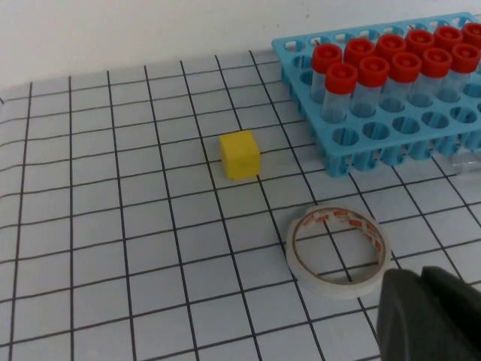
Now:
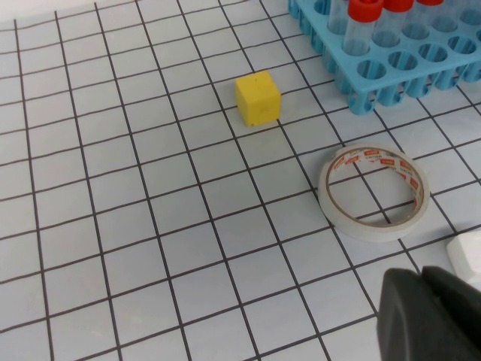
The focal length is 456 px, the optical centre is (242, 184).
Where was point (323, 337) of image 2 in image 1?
out of view
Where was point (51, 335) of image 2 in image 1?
out of view
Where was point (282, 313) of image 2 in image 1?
out of view
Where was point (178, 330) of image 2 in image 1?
out of view
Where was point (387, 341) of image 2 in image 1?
on the gripper
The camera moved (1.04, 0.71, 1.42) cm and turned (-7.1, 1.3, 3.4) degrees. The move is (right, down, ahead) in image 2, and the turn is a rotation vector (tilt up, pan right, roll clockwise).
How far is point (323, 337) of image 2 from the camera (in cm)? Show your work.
In image 1: out of view, so can't triangulate
Depth ≈ 34.7 cm
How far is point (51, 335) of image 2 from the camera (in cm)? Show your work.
In image 1: out of view, so can't triangulate
Depth ≈ 35.2 cm
